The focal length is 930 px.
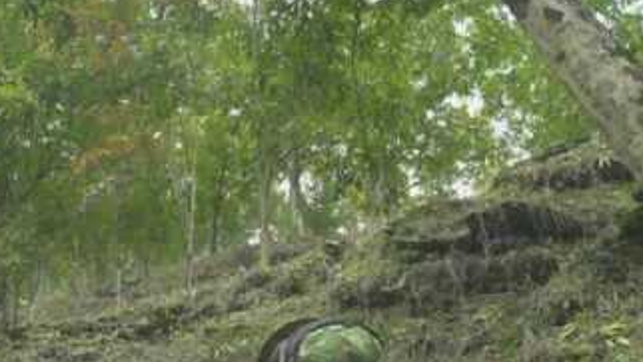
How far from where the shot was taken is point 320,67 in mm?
11521

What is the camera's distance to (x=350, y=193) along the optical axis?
86.3ft

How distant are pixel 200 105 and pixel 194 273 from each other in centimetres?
872

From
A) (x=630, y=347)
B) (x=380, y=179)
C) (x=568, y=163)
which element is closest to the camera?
(x=630, y=347)

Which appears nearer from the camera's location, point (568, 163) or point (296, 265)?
point (568, 163)

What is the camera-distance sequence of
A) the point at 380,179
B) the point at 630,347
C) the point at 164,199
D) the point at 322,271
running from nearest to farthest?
the point at 630,347
the point at 322,271
the point at 380,179
the point at 164,199

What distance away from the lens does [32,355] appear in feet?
52.0

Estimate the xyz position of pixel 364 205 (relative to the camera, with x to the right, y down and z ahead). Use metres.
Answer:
(1.10, 0.62, 24.58)

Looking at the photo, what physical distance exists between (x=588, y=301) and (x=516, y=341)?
69 cm

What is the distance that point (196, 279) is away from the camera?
88.9ft

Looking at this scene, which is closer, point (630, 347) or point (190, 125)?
point (630, 347)

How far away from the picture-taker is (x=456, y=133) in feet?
86.4

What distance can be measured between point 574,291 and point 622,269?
1.51 ft

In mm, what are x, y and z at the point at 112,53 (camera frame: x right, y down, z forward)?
(-4822, -2955, 21086)

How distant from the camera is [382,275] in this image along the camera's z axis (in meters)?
11.3

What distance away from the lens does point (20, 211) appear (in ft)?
69.0

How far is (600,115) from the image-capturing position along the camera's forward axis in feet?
24.3

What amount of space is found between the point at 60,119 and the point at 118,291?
818 cm

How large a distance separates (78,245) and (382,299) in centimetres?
2298

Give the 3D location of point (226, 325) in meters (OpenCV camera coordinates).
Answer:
(-1.39, 2.10, 13.58)

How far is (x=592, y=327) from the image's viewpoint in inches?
290

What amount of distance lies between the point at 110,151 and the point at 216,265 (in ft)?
27.0

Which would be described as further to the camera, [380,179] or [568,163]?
[380,179]
